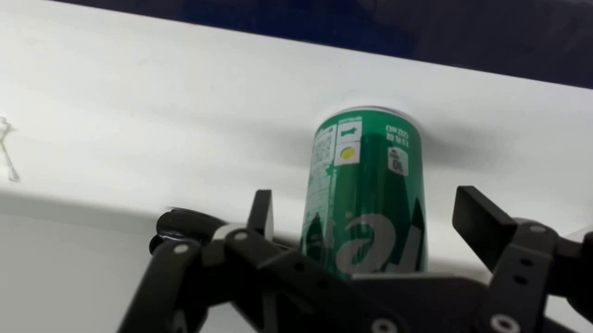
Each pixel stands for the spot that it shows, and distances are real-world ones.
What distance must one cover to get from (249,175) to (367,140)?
0.115 m

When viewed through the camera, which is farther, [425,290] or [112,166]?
[112,166]

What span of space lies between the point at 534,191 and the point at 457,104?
0.102 metres

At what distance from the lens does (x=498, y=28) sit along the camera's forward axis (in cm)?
13.2

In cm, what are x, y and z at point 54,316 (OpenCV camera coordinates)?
(-26.2, 16.4, 36.1)

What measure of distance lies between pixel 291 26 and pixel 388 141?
0.218ft

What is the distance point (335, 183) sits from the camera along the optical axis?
0.150m

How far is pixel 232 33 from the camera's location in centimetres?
14.5

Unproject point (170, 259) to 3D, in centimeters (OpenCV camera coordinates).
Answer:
(-3.9, 2.9, 10.1)

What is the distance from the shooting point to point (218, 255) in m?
0.108

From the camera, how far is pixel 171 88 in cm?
17.9

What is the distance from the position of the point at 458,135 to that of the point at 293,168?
0.340 ft

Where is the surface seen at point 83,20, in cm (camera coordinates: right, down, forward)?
(-9.5, -6.3, 14.9)

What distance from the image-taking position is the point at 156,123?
0.684 ft

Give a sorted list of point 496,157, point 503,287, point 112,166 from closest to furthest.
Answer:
point 503,287 < point 496,157 < point 112,166

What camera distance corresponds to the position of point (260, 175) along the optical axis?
0.804 feet

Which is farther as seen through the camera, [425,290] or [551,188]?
[551,188]

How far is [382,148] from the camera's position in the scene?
6.05 inches

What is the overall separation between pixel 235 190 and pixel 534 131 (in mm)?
202

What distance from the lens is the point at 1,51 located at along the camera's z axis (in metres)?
0.172

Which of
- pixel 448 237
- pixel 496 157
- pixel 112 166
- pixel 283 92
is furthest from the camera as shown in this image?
pixel 448 237

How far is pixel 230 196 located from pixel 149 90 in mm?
122

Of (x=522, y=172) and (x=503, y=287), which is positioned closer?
(x=503, y=287)
